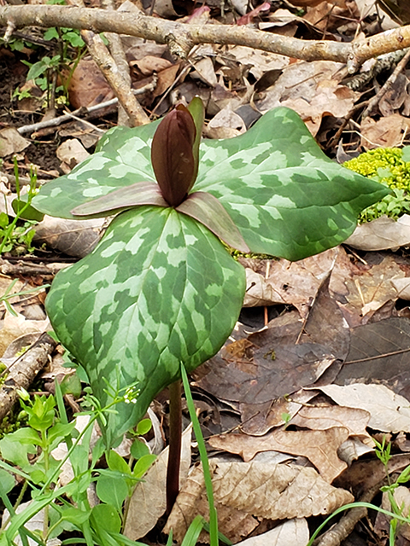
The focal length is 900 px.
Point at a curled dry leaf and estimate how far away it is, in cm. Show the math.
Pixel: (256, 493)
Endpoints: (176, 502), (347, 491)
Size in the image = √((347 - 176)² + (502 - 491)²) = 171 px
Actual size ≈ 6.7 cm
Depth = focal length · actual size / size in the image = 900 · 6.7 / 171 = 35.3 cm
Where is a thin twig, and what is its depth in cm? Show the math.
Pixel: (82, 111)
Endpoints: (20, 133), (155, 85)
Size in the image = √((155 - 20)² + (133 - 85)²) = 143 px
Actual size ≈ 9.6 cm
Depth = focal length · actual size / size in the image = 900 · 9.6 / 143 = 60.4 cm
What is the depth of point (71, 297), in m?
0.29
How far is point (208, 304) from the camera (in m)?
0.28
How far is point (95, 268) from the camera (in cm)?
29.3
